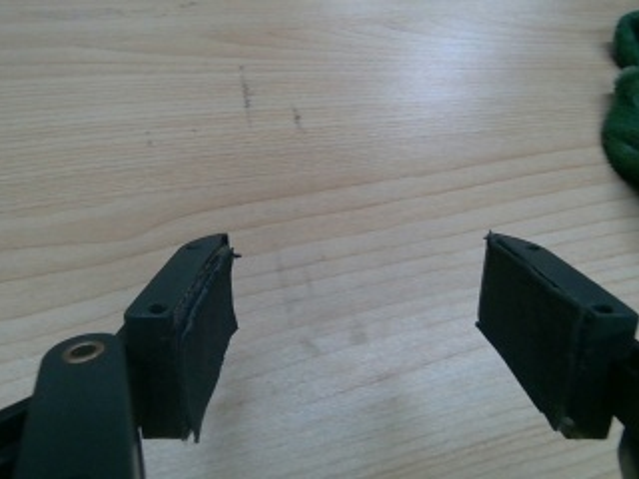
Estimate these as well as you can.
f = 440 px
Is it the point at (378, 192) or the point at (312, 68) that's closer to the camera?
The point at (378, 192)
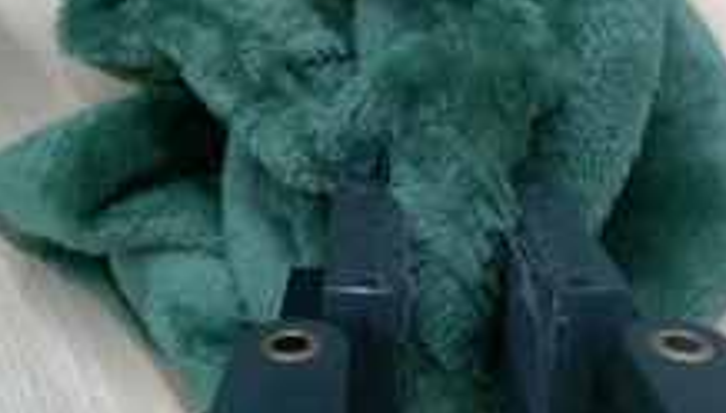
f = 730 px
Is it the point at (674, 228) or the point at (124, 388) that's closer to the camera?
The point at (674, 228)
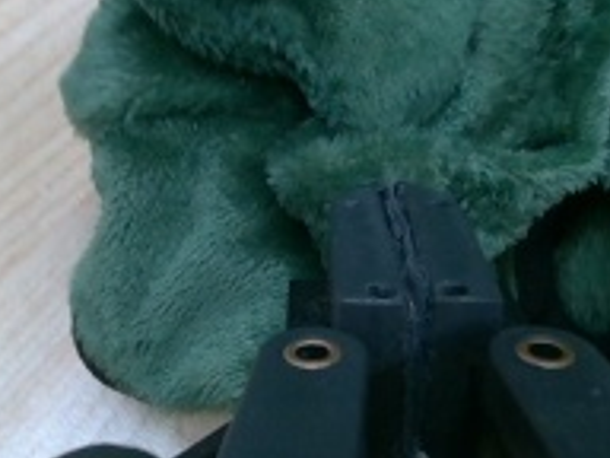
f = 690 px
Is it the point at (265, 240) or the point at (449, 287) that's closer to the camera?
The point at (449, 287)
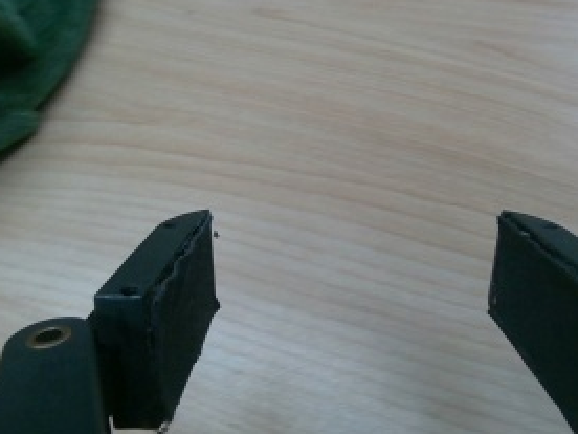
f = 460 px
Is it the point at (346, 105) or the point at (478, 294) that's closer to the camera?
The point at (478, 294)
